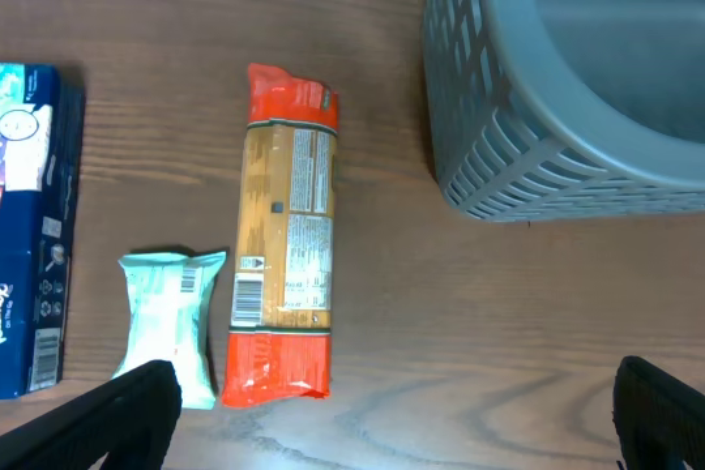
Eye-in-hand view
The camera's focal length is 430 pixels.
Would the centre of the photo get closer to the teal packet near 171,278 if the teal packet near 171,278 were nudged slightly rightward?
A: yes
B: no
A
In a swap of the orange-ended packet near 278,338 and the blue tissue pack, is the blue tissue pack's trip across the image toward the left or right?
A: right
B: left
A
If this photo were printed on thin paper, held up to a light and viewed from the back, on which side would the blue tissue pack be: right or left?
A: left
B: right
B
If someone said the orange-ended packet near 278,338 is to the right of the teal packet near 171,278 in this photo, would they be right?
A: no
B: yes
B
